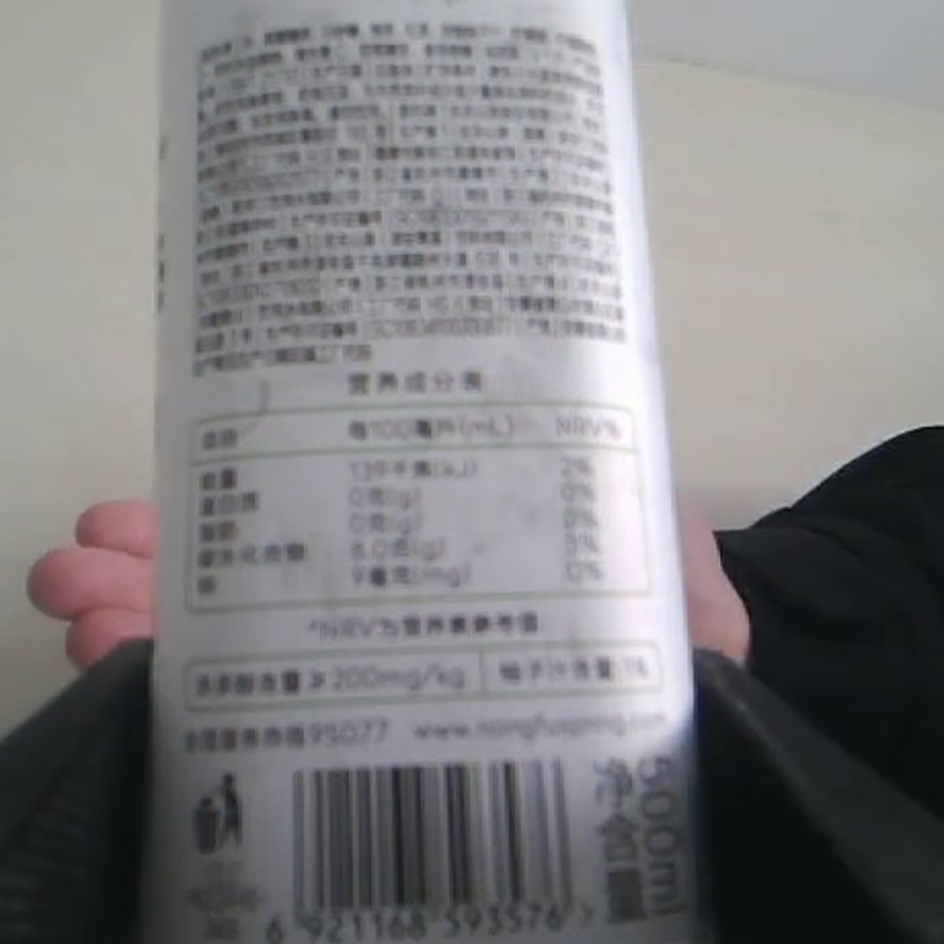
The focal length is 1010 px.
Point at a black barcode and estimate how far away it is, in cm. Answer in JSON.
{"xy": [442, 836], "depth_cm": 9.6}
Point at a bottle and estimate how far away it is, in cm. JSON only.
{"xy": [423, 774], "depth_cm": 9.8}
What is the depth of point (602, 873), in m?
0.097
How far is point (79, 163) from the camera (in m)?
0.411
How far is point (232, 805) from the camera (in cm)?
9.9
